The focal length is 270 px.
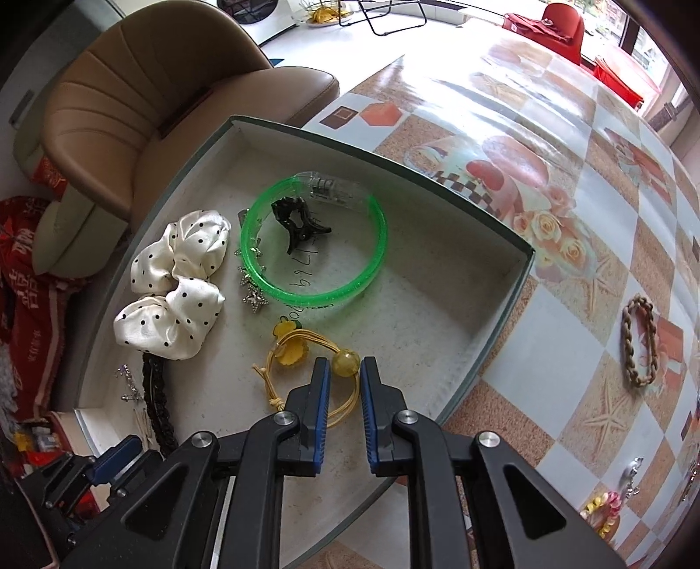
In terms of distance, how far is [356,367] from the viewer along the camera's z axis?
0.12m

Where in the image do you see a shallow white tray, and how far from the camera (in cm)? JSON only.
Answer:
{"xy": [503, 280], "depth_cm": 11.7}

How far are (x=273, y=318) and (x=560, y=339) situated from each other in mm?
163

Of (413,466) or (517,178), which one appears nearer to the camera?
(413,466)

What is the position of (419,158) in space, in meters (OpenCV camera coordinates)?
(0.050, -0.092, 0.154)

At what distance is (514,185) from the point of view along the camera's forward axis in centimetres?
13.6

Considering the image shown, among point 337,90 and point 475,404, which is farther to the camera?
point 337,90

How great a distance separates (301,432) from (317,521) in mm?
98

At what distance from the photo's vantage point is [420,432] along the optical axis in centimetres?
6.9

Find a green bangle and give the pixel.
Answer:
(315, 245)

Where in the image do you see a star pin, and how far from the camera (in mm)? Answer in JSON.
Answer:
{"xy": [254, 300], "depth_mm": 146}

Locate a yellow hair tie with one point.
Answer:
(302, 350)

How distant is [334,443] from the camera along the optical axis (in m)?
0.12

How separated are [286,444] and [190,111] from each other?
692 mm

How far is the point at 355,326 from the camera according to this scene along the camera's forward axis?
135mm

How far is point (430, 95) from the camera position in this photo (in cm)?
16.4

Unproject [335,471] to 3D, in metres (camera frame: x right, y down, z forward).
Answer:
(-0.004, 0.091, 0.122)

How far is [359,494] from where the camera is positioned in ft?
0.38

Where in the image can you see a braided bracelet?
(639, 346)

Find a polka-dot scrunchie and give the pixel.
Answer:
[175, 285]

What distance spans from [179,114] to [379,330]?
0.68 meters

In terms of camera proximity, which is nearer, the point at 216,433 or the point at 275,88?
the point at 216,433

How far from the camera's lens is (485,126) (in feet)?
0.49
